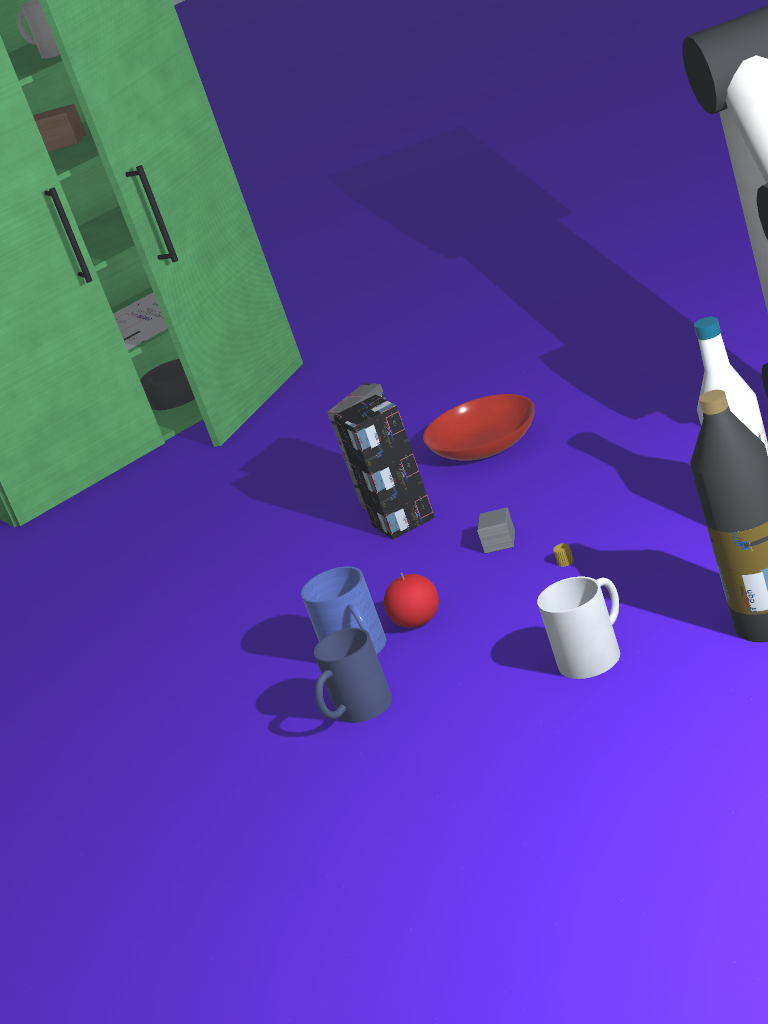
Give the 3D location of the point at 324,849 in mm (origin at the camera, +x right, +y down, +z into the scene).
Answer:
(-68, 386, 2209)

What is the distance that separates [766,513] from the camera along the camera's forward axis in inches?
87.68

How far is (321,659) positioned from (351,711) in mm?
79

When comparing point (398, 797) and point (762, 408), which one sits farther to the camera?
point (762, 408)

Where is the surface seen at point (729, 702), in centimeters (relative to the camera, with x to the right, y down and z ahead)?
(39.6, 21.8, 221.5)

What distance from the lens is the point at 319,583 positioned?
8.464ft

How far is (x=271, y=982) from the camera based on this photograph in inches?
79.97

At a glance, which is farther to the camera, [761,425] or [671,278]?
[671,278]

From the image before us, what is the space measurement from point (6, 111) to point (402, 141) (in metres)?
1.65

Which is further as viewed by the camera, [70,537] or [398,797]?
[70,537]

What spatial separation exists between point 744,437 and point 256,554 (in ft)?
3.13

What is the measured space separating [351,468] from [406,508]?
0.14 metres

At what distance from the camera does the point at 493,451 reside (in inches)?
115.27

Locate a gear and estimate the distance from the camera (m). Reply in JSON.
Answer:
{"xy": [563, 554], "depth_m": 2.595}

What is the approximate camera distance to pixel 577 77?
4638 mm

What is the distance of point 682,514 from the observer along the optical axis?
2.63 meters

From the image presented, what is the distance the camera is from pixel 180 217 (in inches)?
128.02

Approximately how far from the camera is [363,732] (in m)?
2.40

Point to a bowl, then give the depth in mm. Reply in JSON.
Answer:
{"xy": [480, 427], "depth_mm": 3056}
